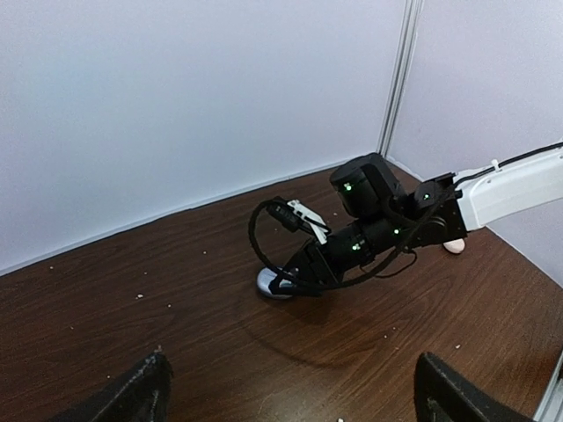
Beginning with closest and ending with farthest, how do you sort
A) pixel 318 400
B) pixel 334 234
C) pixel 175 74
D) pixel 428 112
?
1. pixel 318 400
2. pixel 334 234
3. pixel 175 74
4. pixel 428 112

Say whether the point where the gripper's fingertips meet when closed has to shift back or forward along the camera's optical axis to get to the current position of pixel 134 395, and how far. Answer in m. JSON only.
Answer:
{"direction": "back", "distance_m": 0.025}

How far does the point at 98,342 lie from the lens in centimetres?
34.3

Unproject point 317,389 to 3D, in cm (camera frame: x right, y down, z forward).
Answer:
(3.6, 21.6, 33.3)

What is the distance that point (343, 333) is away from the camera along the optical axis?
402 mm

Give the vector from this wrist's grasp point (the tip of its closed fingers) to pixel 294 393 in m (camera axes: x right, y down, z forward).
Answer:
(0.005, 0.164, 0.235)

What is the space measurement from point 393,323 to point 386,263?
0.127 meters

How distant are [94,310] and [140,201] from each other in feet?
0.799

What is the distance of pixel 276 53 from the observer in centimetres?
54.0

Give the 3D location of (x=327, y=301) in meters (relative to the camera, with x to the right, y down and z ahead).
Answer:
(0.060, 0.126, 0.447)

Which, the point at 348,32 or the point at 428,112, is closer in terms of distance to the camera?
the point at 348,32

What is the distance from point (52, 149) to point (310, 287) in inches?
18.94

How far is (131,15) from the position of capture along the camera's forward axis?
34.9 cm

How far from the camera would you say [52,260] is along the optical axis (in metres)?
0.443

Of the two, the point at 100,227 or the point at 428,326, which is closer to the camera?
the point at 428,326

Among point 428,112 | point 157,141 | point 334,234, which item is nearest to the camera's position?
point 334,234

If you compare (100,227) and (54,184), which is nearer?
(54,184)

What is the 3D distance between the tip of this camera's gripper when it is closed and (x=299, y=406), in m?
0.283

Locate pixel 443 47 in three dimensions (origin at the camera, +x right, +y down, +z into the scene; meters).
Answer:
(0.413, -0.462, 0.624)

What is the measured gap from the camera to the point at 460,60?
60.0cm

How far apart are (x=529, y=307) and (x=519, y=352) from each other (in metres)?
0.126

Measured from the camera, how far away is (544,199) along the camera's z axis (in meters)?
0.246

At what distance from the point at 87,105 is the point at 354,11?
60.5cm

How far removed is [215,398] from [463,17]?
93.8 centimetres

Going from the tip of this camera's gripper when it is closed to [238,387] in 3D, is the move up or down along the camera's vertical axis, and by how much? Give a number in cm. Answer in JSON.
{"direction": "down", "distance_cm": 15.7}

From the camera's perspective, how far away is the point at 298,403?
0.317m

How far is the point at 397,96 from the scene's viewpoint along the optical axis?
795mm
